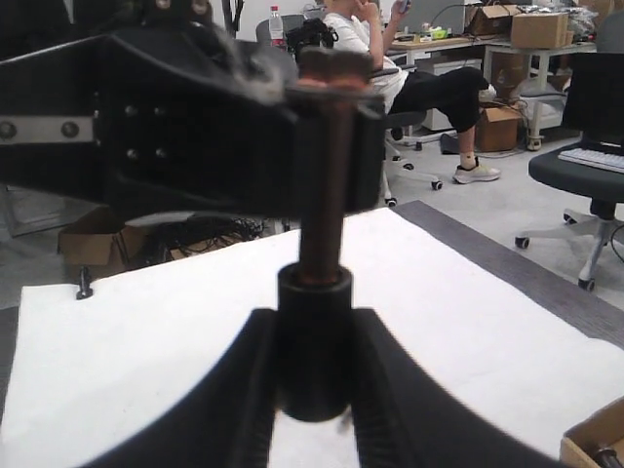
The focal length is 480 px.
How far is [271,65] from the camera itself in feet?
0.50

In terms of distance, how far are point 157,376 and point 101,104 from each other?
0.45 meters

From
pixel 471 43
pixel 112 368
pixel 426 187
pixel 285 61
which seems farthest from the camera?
pixel 471 43

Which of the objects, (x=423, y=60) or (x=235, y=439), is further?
(x=423, y=60)

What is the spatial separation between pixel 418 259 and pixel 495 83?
294.1 cm

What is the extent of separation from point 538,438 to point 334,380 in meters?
0.39

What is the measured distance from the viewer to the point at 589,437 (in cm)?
38.9

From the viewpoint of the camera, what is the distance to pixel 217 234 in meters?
1.95

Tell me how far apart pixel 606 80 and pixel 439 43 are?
4.946 feet

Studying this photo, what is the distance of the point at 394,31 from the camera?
250.8 centimetres

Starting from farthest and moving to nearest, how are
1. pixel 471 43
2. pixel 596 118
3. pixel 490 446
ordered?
pixel 471 43 → pixel 596 118 → pixel 490 446

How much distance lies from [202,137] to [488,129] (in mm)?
3060

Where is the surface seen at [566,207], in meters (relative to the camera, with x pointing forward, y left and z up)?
(2.301, -1.203, 0.031)

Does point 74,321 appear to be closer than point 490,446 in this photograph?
No

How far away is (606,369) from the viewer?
0.48m

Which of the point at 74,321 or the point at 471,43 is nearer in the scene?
the point at 74,321

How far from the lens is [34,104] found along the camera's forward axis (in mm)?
137

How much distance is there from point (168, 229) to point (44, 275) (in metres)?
0.58

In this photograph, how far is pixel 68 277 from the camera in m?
2.04

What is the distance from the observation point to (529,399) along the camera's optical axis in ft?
1.50

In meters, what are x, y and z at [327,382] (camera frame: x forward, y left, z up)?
(0.107, -0.003, -0.038)

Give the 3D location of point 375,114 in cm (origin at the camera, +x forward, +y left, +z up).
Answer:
(10.2, -1.3, 2.1)

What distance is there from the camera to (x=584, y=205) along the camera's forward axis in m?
2.31
